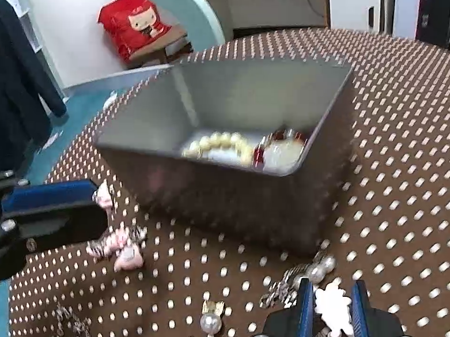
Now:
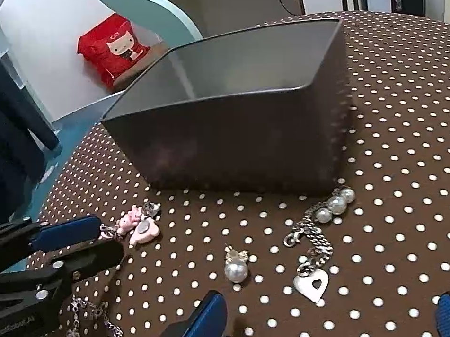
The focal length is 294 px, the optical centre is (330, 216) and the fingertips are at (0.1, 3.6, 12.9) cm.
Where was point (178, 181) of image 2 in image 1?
[166, 212]
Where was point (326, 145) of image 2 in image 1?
[311, 211]
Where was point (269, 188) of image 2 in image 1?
[253, 238]
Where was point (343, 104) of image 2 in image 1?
[343, 154]
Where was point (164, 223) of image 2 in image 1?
[149, 253]
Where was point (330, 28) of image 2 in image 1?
[339, 76]
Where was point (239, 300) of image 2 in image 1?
out of view
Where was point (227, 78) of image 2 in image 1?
[231, 105]
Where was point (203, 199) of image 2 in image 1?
[188, 236]
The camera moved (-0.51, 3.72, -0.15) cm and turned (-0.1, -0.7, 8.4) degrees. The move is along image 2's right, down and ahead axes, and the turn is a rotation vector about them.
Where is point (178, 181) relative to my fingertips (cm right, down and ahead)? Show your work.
Same point in image 1: (166, 212)
Lens distortion: too large to triangulate
Depth by eye: about 17.9 cm
Right of the camera: about -10.3 cm
Down from the camera: about -2.4 cm
From the fingertips = (right, down, depth) - fingertips = (-10.3, -2.4, 17.9) - (0.1, 3.6, 12.9) = (-10.4, -6.0, 5.0) cm
Between the fingers? no
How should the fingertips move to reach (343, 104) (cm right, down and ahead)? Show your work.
Same point in image 1: (343, 154)
Lens distortion: too large to triangulate
Depth by eye: about 17.4 cm
Right of the camera: about 0.8 cm
Down from the camera: about -7.0 cm
From the fingertips = (right, down, depth) - fingertips = (0.8, -7.0, 17.4) - (0.1, 3.6, 12.9) = (0.7, -10.6, 4.5) cm
Between the fingers? no
